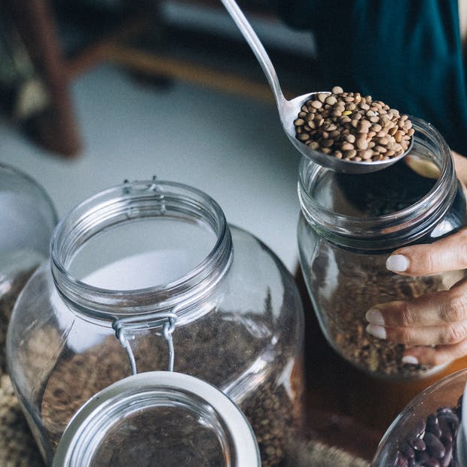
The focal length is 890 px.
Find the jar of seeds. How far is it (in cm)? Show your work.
Pixel: (370, 239)
Edge pixels: (343, 357), (413, 117)
Apparent size = √((413 − 343)² + (357 − 117)²) = 250 px
Physical size ≈ 14.9 cm
Depth = focal length × physical size ÷ apparent size = 890 × 14.9 ÷ 250 = 53.0 cm
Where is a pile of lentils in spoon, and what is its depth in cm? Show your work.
Pixel: (352, 126)
Edge pixels: (297, 117), (410, 137)
Apparent size = √((410 − 297)² + (137 − 117)²) = 115 px
Physical size ≈ 6.8 cm
Depth = focal length × physical size ÷ apparent size = 890 × 6.8 ÷ 115 = 52.6 cm
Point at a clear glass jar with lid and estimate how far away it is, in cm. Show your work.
Pixel: (159, 312)
Edge pixels: (21, 296), (300, 328)
Apparent size = √((300 − 21)² + (328 − 296)²) = 281 px
Physical size ≈ 15.1 cm
Depth = focal length × physical size ÷ apparent size = 890 × 15.1 ÷ 281 = 47.8 cm
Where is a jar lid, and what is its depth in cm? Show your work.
Pixel: (157, 425)
Edge pixels: (65, 429), (249, 425)
Apparent size = √((249 − 65)² + (429 − 425)²) = 184 px
Physical size ≈ 8.2 cm
Depth = focal length × physical size ÷ apparent size = 890 × 8.2 ÷ 184 = 39.7 cm
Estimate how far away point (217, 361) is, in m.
0.463
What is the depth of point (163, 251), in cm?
53.3
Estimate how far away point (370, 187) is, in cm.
59.3
